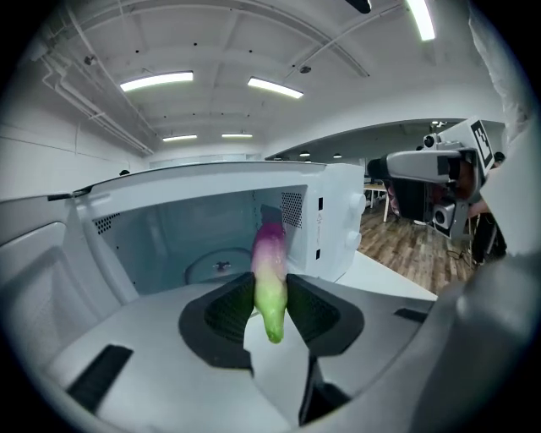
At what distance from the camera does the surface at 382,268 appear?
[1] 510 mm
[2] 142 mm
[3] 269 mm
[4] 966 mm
[3]

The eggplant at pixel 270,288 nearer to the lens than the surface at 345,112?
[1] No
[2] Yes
[2]

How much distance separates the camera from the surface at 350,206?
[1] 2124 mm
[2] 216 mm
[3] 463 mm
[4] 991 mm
[2]

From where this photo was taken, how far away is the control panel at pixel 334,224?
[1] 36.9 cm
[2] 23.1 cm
[2]

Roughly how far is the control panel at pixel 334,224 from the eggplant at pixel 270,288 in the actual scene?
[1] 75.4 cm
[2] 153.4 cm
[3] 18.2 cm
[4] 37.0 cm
[3]

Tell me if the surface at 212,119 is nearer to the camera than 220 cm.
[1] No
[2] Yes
[1]

